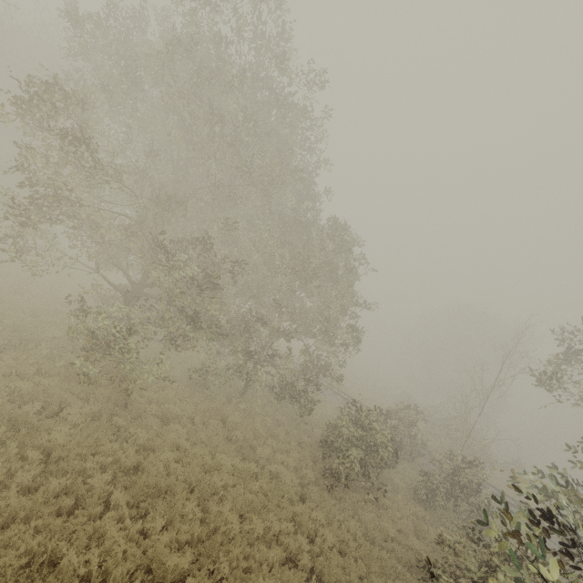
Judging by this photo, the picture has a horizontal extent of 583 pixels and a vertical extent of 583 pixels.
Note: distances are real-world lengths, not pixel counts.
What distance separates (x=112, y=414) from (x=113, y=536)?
5095 mm

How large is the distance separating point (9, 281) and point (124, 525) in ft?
53.7

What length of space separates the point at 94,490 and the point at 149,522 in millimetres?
1604

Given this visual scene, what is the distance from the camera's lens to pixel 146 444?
977cm

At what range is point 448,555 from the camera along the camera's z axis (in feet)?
26.3

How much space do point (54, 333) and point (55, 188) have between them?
7.38 m

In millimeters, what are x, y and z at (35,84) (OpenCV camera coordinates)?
(-6906, -5601, 7879)

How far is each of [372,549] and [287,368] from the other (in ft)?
23.4

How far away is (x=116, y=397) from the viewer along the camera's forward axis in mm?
11078

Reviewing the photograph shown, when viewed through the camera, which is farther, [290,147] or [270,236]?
[270,236]

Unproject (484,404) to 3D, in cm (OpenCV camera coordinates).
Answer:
(1193, 696, 1805)

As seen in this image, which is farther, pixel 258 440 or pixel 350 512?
pixel 258 440

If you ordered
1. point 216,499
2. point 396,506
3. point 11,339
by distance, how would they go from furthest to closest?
1. point 396,506
2. point 11,339
3. point 216,499

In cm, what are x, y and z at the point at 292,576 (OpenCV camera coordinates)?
(4, 756, 774)

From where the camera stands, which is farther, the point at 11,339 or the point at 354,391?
the point at 354,391

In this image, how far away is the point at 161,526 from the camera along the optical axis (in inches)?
282

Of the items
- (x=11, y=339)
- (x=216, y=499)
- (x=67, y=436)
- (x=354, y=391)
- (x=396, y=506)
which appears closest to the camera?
(x=67, y=436)

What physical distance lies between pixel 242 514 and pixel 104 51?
17279 millimetres

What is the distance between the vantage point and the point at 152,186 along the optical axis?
48.7ft

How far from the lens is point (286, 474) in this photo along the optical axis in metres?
11.3

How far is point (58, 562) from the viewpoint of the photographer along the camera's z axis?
5.90 meters

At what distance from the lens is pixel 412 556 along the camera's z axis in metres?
10.5
